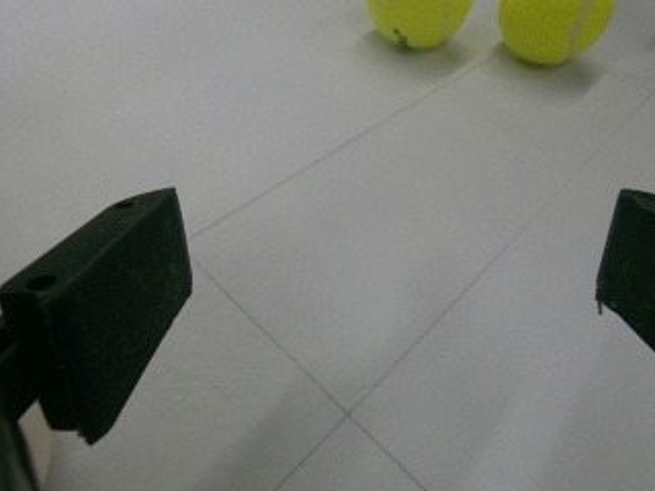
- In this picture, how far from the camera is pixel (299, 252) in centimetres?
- About 17.3 centimetres
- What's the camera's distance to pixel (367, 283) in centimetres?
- About 16.6 centimetres
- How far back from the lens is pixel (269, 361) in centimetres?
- About 14.5 centimetres
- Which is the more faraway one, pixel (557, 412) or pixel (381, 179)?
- Pixel (381, 179)
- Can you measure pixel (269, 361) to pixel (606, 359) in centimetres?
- About 11.7 centimetres
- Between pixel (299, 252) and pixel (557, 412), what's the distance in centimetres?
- About 10.5 centimetres
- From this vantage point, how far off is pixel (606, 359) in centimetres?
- About 14.8 centimetres
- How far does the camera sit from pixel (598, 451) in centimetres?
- About 12.9 centimetres
